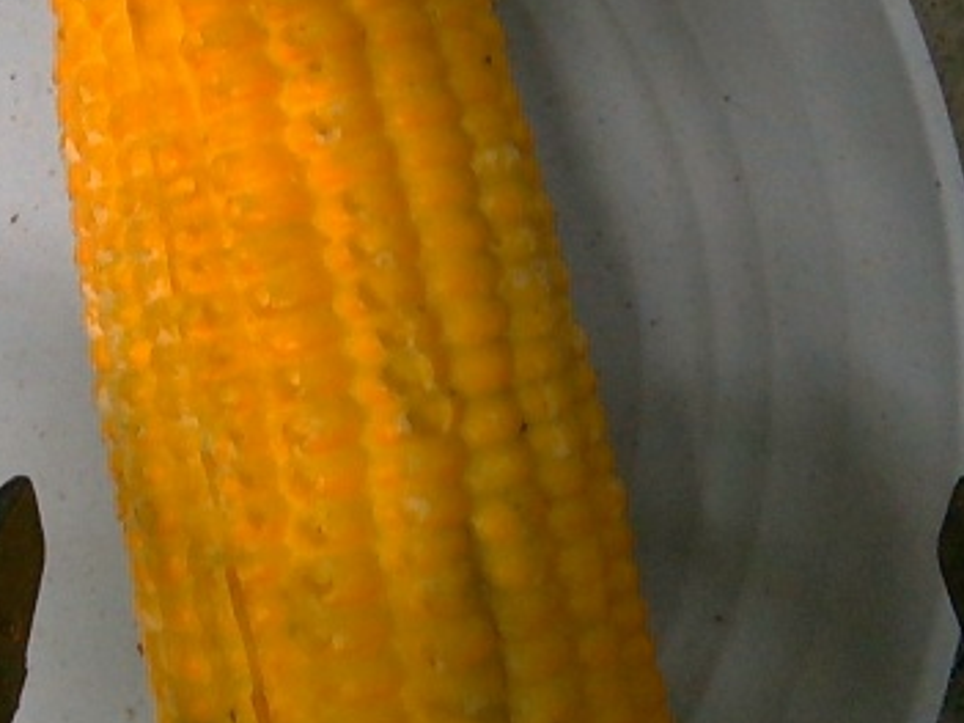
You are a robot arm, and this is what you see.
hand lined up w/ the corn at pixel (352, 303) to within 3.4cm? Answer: Yes
